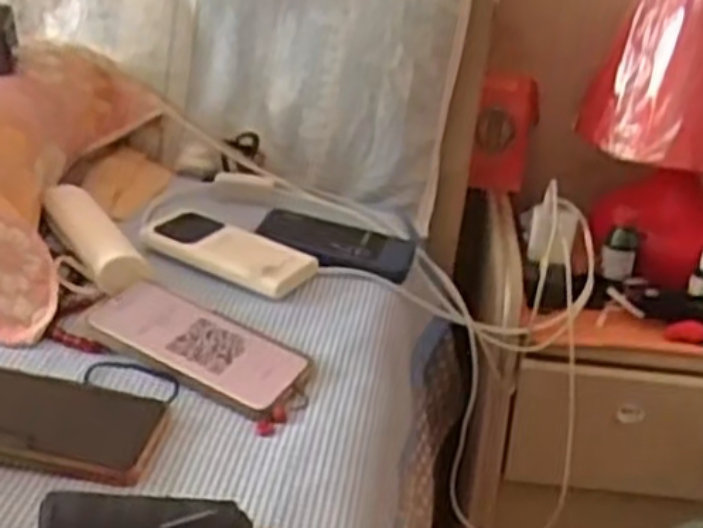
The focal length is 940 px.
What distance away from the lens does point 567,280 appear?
3.454ft

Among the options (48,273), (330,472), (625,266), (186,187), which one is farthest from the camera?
(625,266)

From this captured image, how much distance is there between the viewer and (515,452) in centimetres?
97.5

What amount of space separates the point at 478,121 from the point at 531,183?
25.9 cm

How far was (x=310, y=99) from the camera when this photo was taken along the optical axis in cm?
97.9

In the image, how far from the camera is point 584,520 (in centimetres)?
100.5

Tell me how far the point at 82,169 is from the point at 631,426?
606mm

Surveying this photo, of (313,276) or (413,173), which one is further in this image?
(413,173)

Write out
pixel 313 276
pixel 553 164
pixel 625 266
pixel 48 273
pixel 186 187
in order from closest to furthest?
1. pixel 48 273
2. pixel 313 276
3. pixel 186 187
4. pixel 625 266
5. pixel 553 164

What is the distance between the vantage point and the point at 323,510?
1.888ft

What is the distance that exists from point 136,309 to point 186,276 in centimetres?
11.5

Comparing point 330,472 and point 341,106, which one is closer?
point 330,472

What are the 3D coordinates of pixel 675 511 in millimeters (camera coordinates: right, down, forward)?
(350, 268, 998)

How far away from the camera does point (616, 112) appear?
993mm

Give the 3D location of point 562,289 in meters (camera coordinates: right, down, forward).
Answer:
(0.239, 0.029, 1.056)

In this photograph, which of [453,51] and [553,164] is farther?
[553,164]

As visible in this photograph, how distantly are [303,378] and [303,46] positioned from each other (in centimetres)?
42.5

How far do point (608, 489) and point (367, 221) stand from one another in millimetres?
389

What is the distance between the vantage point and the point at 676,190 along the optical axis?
1.056 m

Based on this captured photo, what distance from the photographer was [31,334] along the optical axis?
2.296 feet

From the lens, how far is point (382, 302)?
2.680ft

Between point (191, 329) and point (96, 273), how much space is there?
0.094 metres

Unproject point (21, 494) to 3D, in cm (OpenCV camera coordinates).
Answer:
(-19.5, 13.6, 57.0)
